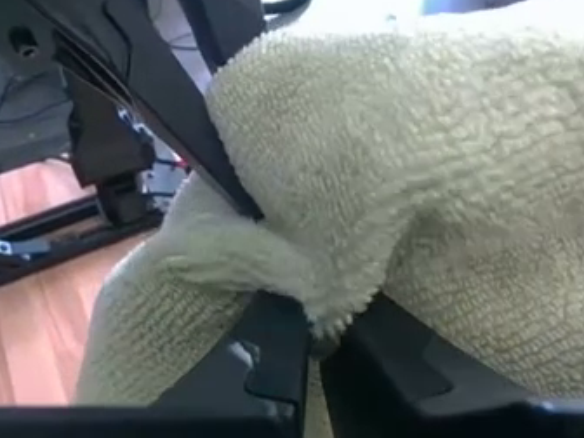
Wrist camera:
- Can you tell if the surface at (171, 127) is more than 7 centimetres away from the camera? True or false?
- True.
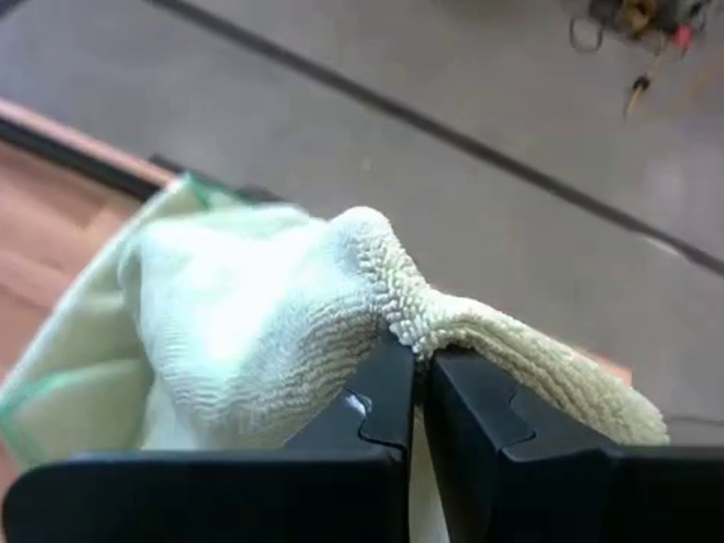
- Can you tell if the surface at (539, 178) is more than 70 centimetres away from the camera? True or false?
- True.
